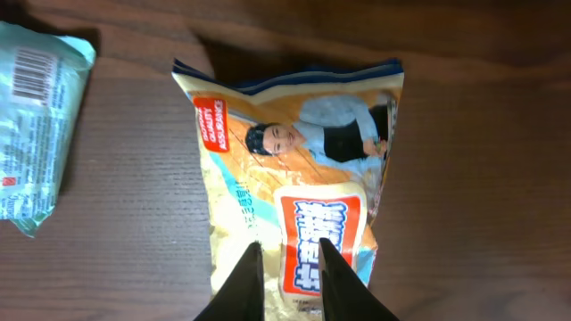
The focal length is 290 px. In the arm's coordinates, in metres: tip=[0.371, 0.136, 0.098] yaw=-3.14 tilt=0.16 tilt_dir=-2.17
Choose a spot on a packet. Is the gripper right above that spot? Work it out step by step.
Packet: at (46, 61)
Spot straight below the gripper: (269, 164)
Gap right in the picture ≈ -0.115 m
Gap up in the picture ≈ 0.065 m
Picture right, in the arm's axes = (cos(yaw), sin(yaw)) = (cos(-3.14), sin(-3.14)) = (-1.000, -0.002)
Picture up, in the arm's axes = (-sin(yaw), cos(yaw)) = (0.002, -1.000)
Move = gap right * picture right + gap up * picture up = -0.115 * (-1.000, -0.002) + 0.065 * (0.002, -1.000) = (0.115, -0.065) m
New position = tip + move = (0.371, 0.136) + (0.115, -0.065) = (0.486, 0.071) m
Distance to move = sqrt(0.115^2 + (-0.065)^2) = 0.132 m
Lined up (within 0.02 m)? 0.132 >= 0.02, so no
